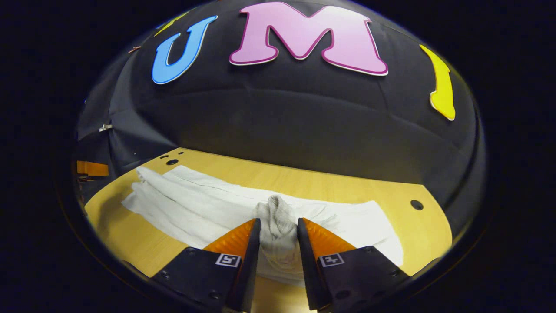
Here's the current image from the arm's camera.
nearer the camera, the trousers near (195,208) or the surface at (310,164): the trousers near (195,208)
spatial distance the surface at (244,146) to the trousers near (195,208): 27.3cm
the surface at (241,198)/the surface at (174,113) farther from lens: the surface at (174,113)
